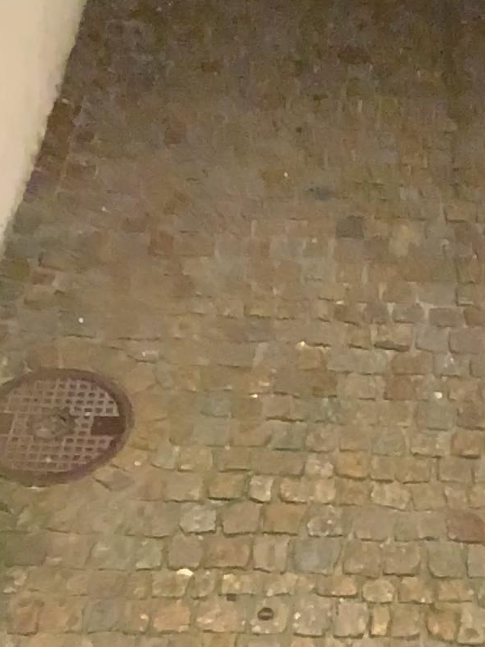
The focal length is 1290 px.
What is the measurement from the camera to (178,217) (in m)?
2.88

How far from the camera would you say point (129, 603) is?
6.94ft

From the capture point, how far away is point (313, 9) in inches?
140

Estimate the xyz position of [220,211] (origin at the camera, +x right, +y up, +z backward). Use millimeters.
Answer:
(-45, 247, -2896)

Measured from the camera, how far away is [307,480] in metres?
2.29

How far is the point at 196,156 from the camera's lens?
3.05 meters

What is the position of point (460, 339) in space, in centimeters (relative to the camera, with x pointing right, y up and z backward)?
(43, -3, -255)

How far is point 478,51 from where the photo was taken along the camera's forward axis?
3355 mm

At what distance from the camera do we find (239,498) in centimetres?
227

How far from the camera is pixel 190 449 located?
7.78ft

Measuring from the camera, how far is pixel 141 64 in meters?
3.37
